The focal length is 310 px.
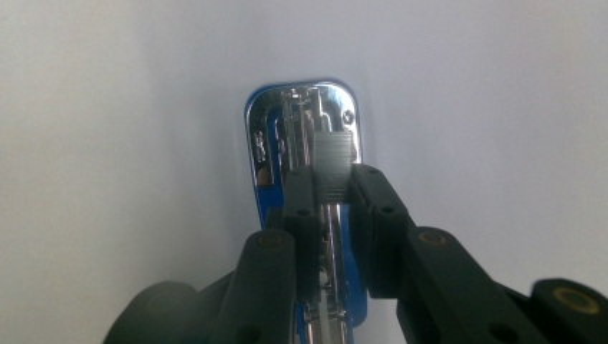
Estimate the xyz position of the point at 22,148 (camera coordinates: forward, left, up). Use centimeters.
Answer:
(16.5, 15.0, 1.2)

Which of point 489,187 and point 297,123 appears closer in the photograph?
point 297,123

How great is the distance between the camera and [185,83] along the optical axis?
16.1 centimetres

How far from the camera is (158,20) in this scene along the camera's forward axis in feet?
0.52

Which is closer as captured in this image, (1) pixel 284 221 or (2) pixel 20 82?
(1) pixel 284 221

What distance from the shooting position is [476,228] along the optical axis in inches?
6.85

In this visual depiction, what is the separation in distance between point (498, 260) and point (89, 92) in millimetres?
241

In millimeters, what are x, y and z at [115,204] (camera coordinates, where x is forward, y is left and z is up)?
(170, 103, -18)

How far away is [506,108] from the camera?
165mm

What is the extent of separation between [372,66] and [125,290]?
184 mm

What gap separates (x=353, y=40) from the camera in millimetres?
160

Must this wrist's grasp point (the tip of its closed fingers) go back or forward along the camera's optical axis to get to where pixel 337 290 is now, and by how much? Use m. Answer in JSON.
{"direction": "forward", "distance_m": 0.033}

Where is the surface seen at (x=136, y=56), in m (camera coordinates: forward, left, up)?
(0.159, 0.086, 0.059)

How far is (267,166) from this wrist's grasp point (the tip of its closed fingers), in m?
0.05

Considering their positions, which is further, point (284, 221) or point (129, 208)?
point (129, 208)

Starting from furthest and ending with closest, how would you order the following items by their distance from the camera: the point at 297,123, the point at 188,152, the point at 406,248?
the point at 188,152
the point at 297,123
the point at 406,248

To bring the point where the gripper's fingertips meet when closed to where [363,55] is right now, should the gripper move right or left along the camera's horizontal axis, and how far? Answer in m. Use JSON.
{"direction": "right", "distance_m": 0.022}

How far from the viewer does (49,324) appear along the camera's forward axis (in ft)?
0.59

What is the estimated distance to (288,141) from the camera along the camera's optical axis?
0.480 feet

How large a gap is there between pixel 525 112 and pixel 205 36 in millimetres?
173

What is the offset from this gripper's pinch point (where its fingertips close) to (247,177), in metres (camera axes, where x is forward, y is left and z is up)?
(0.056, 0.039, 0.004)

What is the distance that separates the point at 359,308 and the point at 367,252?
10.5cm

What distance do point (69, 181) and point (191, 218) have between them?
68 mm

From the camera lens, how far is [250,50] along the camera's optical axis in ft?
0.52

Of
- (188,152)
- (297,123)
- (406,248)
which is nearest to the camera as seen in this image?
(406,248)

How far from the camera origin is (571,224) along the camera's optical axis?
0.17 m

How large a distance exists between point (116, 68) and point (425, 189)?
17.5cm
